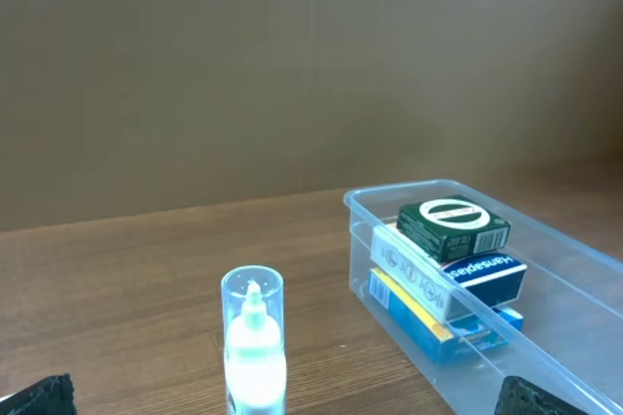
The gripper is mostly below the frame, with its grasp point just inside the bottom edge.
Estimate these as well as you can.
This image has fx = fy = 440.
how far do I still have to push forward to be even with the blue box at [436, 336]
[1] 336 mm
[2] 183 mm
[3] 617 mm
[2] 183 mm

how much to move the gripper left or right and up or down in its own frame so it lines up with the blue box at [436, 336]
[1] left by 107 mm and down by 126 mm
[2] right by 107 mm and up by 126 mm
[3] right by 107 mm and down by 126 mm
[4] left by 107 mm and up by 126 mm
[3] right by 107 mm and down by 126 mm

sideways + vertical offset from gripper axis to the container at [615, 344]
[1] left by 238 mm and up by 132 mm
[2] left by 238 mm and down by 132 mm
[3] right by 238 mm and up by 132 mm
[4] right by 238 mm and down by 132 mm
[4] right by 238 mm and down by 132 mm

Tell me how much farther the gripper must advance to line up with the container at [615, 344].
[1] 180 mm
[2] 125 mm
[1] 180 mm

